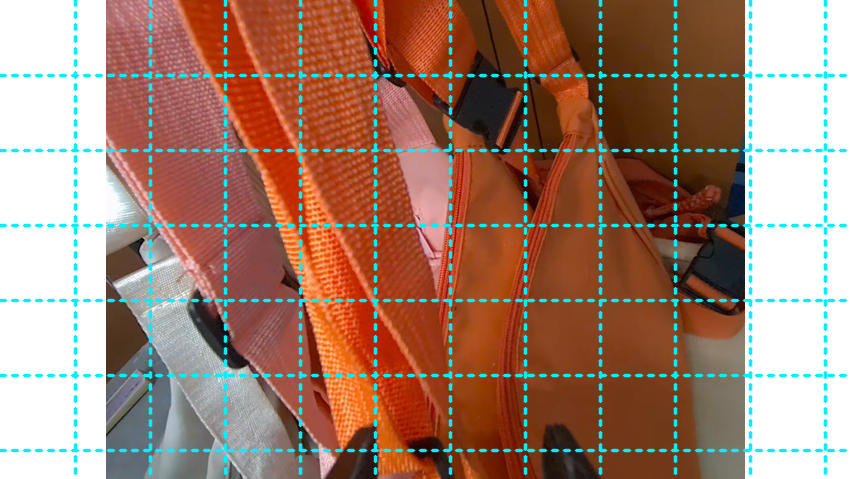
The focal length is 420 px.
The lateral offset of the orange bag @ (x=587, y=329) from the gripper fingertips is 8.8 centimeters right.
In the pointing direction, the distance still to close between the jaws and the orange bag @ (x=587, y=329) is 16.8 centimeters.
